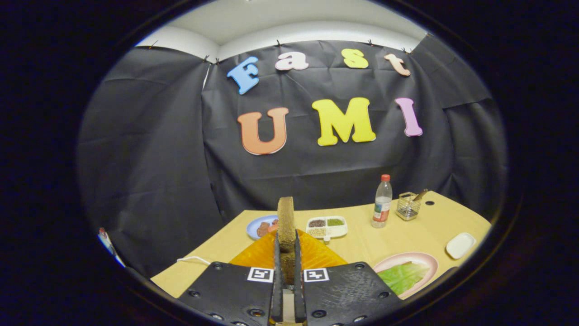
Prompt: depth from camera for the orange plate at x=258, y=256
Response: 8.4 cm

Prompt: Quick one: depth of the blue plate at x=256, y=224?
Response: 60.2 cm

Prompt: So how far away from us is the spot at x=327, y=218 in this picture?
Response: 59.7 cm

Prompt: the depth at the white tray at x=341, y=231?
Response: 47.7 cm

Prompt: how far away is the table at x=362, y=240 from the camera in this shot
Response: 40.5 cm

